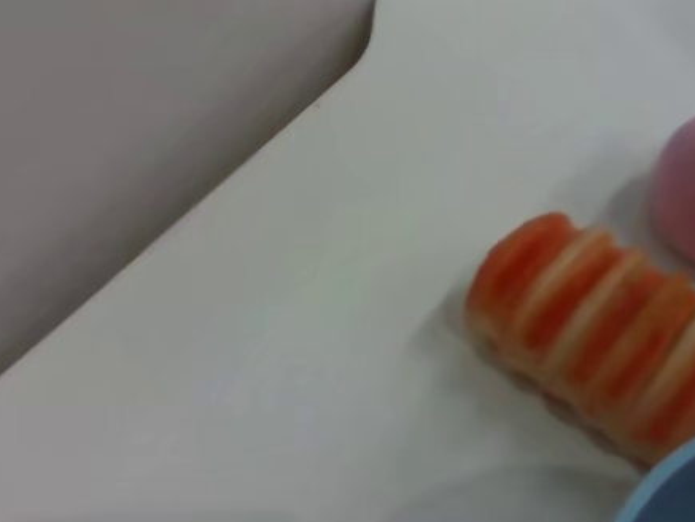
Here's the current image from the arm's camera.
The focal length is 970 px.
Where along the depth axis is pixel (352, 239), counting from the camera? In inches, please.
Answer:
14.9 inches
How much distance separates the camera from pixel (600, 13)? In inches, please.
Answer:
18.1 inches
Depth estimate for pixel (662, 43), please. In inches, please.
Answer:
17.6 inches
Depth comparison between pixel (508, 104) and pixel (80, 18): which is farther?
Answer:
pixel (508, 104)
